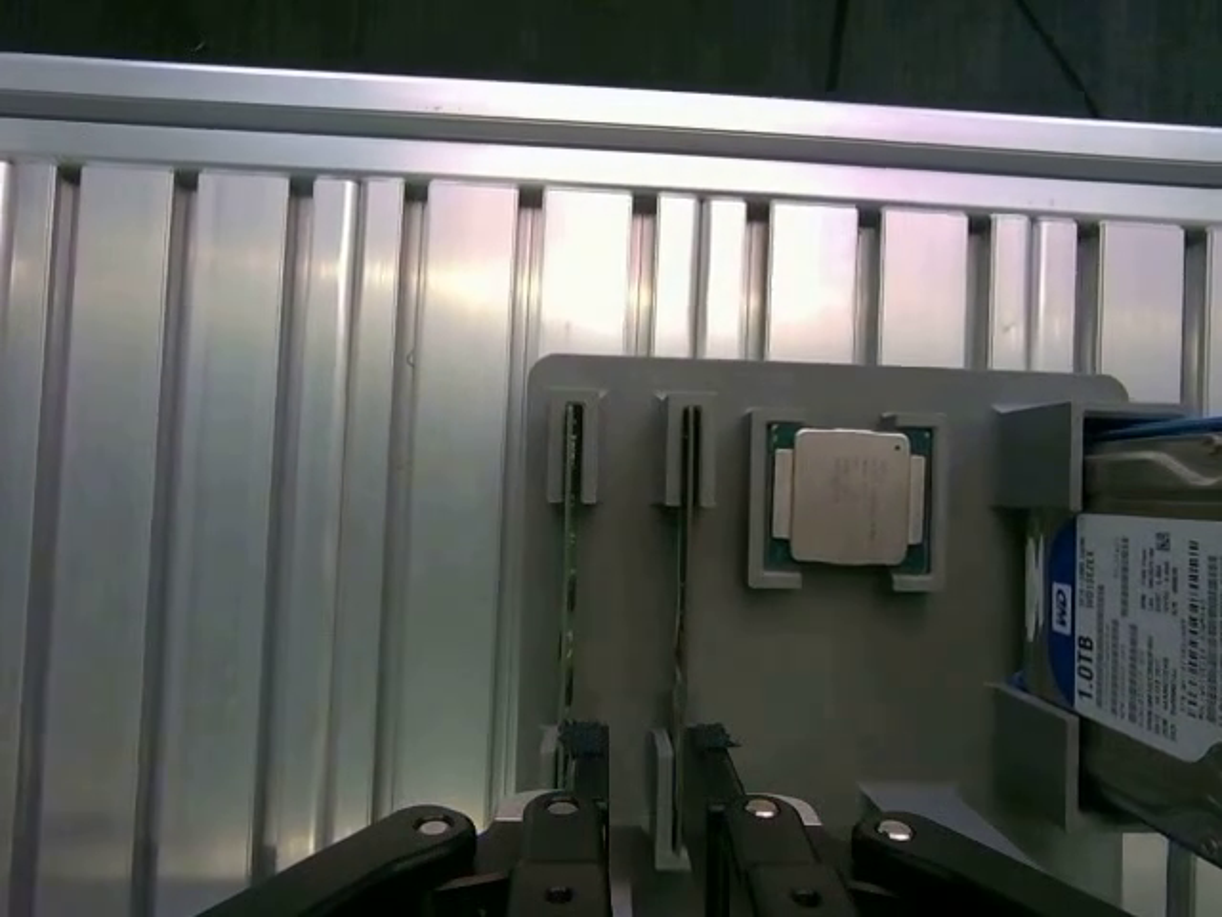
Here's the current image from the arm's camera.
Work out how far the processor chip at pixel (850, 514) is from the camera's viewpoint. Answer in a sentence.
From where the picture was taken, the processor chip at pixel (850, 514) is about 0.240 metres away.

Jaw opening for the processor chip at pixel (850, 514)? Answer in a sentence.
The span of the processor chip at pixel (850, 514) from edge to edge is 0.039 metres.

